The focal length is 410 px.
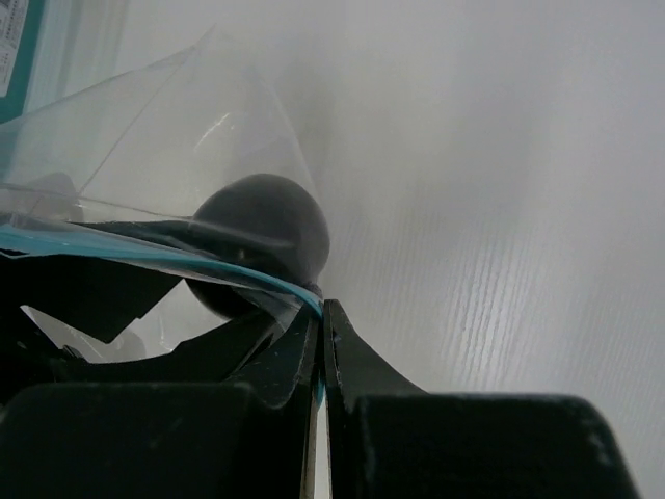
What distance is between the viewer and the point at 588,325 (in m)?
0.28

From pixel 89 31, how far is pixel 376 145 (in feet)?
0.81

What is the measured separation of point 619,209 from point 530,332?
10.2 centimetres

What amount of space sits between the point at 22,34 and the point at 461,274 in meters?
0.37

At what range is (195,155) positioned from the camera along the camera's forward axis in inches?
12.11

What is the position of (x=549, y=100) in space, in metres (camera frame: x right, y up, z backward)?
(0.148, 0.104, -0.276)

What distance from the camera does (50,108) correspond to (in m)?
0.32

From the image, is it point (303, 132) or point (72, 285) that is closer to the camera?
point (72, 285)

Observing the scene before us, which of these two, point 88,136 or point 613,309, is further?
point 88,136

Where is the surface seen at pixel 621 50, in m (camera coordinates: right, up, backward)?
(0.193, 0.135, -0.269)

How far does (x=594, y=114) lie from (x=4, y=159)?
43.6 centimetres

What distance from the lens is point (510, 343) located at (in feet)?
0.94

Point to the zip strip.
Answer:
(125, 255)

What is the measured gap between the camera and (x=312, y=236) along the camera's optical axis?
17.2 centimetres

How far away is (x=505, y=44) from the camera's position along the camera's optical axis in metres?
0.28

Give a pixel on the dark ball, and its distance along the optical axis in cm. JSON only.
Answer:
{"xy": [275, 224], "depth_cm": 16.0}

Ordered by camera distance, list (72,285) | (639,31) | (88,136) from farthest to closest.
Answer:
(88,136)
(639,31)
(72,285)

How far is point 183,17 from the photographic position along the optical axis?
30.8 centimetres

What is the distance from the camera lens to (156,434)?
0.03m
